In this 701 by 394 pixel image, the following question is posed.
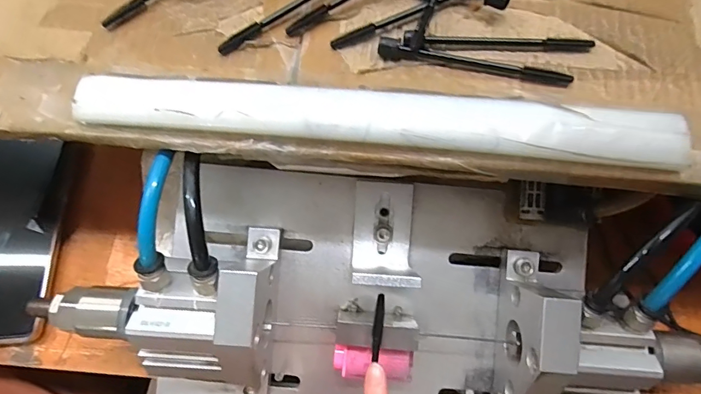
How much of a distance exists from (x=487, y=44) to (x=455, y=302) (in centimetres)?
16.3

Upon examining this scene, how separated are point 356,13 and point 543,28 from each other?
103 mm

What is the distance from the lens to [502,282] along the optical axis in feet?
0.927

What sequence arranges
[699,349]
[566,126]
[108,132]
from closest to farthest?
[566,126], [108,132], [699,349]

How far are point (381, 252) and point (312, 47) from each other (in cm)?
13.4

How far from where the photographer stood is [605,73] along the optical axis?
218mm

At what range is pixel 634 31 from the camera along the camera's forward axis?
227mm

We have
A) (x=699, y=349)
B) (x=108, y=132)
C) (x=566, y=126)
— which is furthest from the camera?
(x=699, y=349)

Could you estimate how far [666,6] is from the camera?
0.232 meters

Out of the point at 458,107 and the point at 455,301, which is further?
the point at 455,301

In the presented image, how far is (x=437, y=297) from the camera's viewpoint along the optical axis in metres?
0.283

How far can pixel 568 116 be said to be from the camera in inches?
7.75

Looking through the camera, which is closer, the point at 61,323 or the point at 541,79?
the point at 541,79

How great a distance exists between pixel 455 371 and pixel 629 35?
0.225 m

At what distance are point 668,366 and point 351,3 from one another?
0.273m

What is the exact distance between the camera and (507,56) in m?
0.225

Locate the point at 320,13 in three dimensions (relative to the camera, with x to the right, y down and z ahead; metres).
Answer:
(-0.016, -0.101, 0.234)

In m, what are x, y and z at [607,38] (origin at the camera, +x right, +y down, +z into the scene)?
(0.139, -0.085, 0.225)

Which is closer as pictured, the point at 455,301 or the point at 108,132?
the point at 108,132

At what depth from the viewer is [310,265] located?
28.5 cm

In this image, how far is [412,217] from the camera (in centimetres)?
28.4

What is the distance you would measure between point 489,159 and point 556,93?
52mm

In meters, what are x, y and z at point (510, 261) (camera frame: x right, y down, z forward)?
(0.103, 0.041, 0.272)
